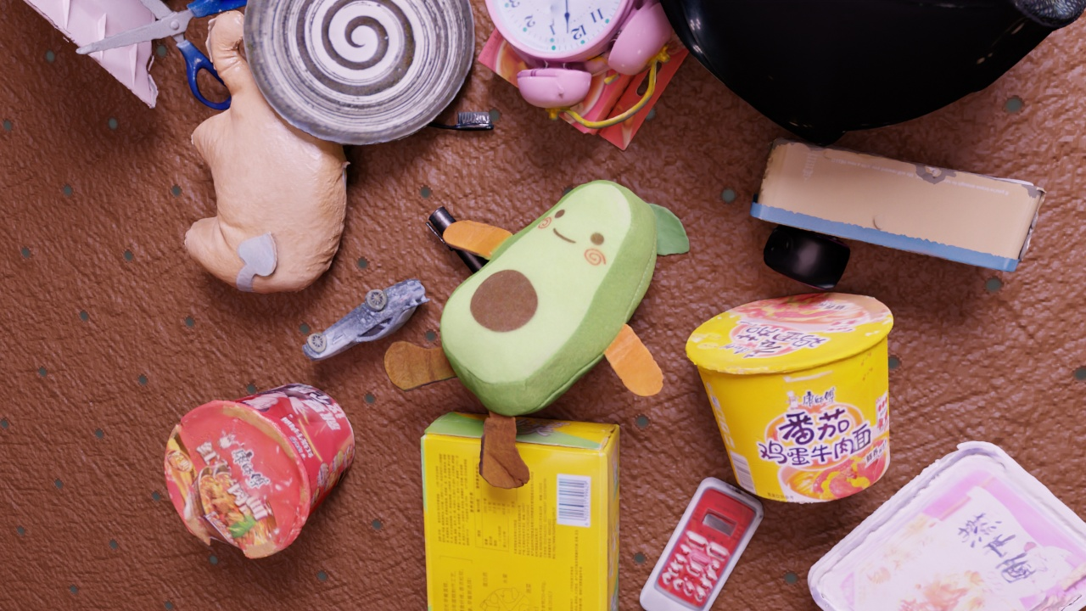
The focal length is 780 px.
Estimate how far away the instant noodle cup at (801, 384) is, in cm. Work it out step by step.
Opposite edges: (790, 295), (790, 502)
Physical size ≈ 14.7 cm
Size in the image = 502 - 295 = 207 px
Depth = focal length × physical size / size in the image = 780 × 14.7 / 207 = 55.4 cm
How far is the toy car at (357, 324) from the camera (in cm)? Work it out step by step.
Opposite edges: (313, 360), (419, 280)
Physical size ≈ 11.4 cm
Size in the image = √((419 - 313)² + (360 - 280)²) = 133 px
Depth = focal length × physical size / size in the image = 780 × 11.4 / 133 = 66.9 cm
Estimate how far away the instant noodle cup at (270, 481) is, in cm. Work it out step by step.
Opposite edges: (163, 459), (353, 458)
Physical size ≈ 16.8 cm
Size in the image = √((353 - 163)² + (459 - 458)²) = 190 px
Depth = focal length × physical size / size in the image = 780 × 16.8 / 190 = 69.0 cm
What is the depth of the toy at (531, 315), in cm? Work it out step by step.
Opposite edges: (389, 377), (676, 221)
Physical size ≈ 24.7 cm
Size in the image = √((676 - 389)² + (377 - 221)²) = 327 px
Depth = focal length × physical size / size in the image = 780 × 24.7 / 327 = 58.9 cm
